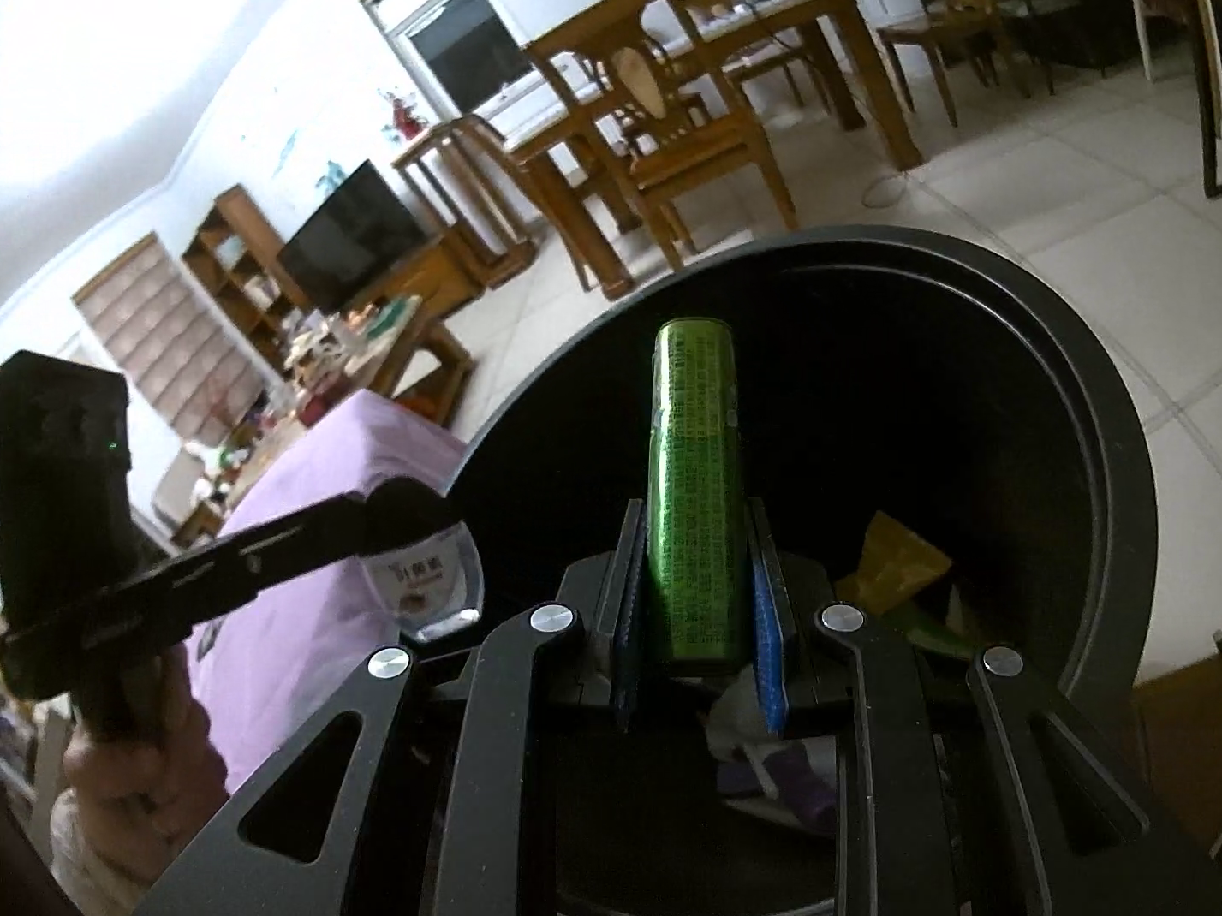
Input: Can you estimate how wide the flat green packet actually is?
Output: 0.8 inches.
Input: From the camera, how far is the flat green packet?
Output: 4.1 inches.
